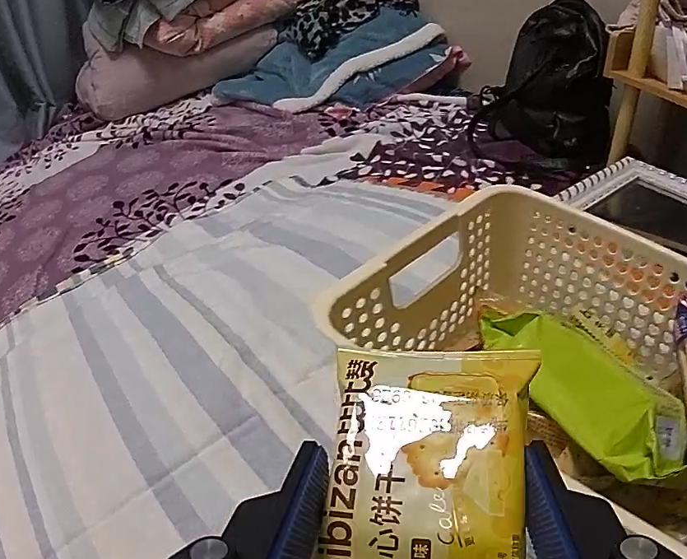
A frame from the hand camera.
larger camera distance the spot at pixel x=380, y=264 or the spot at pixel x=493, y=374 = spot at pixel x=380, y=264
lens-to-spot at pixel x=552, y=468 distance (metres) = 0.097
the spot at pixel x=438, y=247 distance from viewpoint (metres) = 0.320
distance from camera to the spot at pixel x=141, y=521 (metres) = 0.278
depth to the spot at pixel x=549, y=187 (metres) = 0.766
